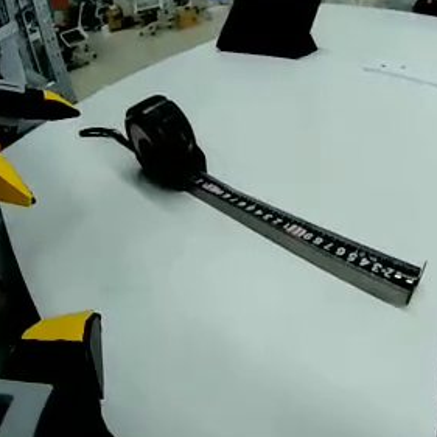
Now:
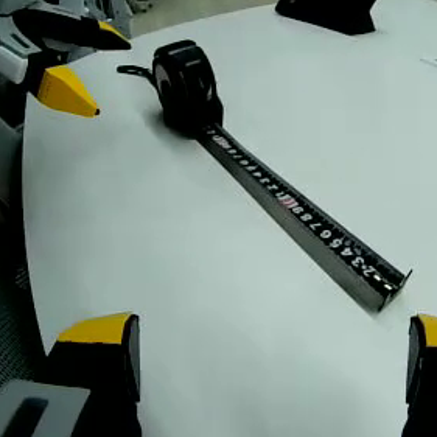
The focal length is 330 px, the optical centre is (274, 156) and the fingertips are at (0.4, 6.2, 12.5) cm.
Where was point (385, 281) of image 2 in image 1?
[406, 277]
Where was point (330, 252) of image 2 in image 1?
[350, 266]
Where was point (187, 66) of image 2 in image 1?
[164, 121]
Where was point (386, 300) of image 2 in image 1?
[412, 293]
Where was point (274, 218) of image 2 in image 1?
[288, 249]
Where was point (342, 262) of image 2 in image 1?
[364, 271]
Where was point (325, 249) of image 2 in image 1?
[345, 265]
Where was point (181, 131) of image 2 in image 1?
[167, 185]
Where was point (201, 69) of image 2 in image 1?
[178, 122]
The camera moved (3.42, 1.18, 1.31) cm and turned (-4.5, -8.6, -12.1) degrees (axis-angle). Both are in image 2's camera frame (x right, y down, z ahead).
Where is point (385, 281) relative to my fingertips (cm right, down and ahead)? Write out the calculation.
Match in image 1: (406, 277)
Lens distortion: large, but it mostly cancels out here
With the camera's turn undone = (406, 277) rotated by (4.5, 8.6, 12.1) degrees = (434, 287)
Shift in x = 434 - 385 = 49 px
Pixels from centre = 434 - 274 = 160 px
Depth = (focal length * move right - pixels from centre * move ahead) / shift = (330 * 3.42 - 160 * 1.31) / 49 = (1128.6 - 209.6) / 49 = 919 / 49 = 18.8 cm
Right of the camera ~ 6.9 cm
Down from the camera ~ 7.8 cm
Offset = (right, down, depth) - fingertips = (6.9, 7.8, 18.8) - (0.4, 6.2, 12.5) = (6.5, 1.6, 6.3) cm
Between the fingers? no
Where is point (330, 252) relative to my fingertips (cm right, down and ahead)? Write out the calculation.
Match in image 1: (350, 266)
Lens distortion: small
With the camera's turn undone = (350, 266) rotated by (4.5, 8.6, 12.1) degrees = (378, 261)
Shift in x = 378 - 330 = 48 px
Pixels from centre = 378 - 274 = 104 px
Depth = (focal length * move right - pixels from centre * move ahead) / shift = (330 * 3.42 - 104 * 1.31) / 48 = (1128.6 - 136.24) / 48 = 992.36 / 48 = 20.7 cm
Right of the camera ~ 3.7 cm
Down from the camera ~ 6.3 cm
Offset = (right, down, depth) - fingertips = (3.7, 6.3, 20.7) - (0.4, 6.2, 12.5) = (3.3, 0.1, 8.2) cm
Between the fingers? no
